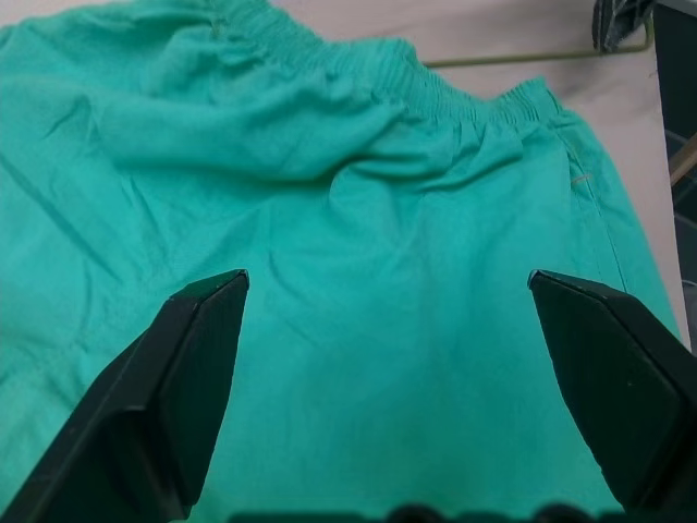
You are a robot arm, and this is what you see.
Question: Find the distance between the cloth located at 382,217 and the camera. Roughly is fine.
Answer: 0.19 meters.

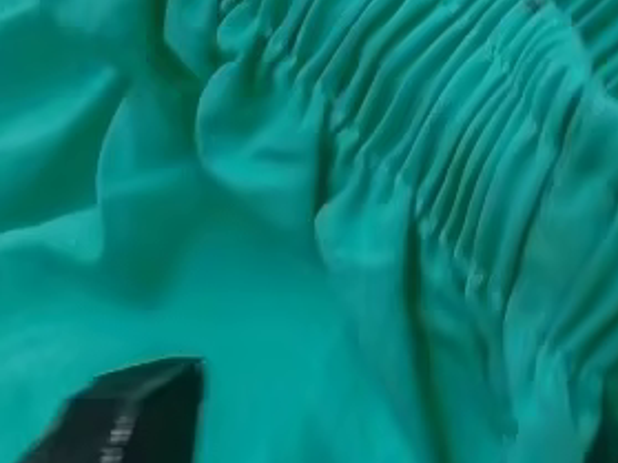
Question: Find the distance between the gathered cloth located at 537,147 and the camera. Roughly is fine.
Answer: 0.09 meters.

